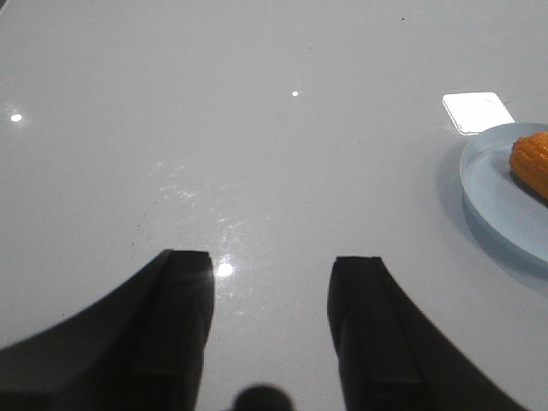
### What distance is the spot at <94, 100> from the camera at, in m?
I'd estimate 0.512 m.

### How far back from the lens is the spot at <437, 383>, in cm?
Maybe 7.0 cm.

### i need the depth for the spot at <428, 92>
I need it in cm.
I'd estimate 51.7 cm.

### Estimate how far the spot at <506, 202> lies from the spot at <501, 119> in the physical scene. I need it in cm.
I get 12.9 cm.

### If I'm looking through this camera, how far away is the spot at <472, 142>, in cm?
It's 43.4 cm away.

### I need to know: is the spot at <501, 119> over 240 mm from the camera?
yes

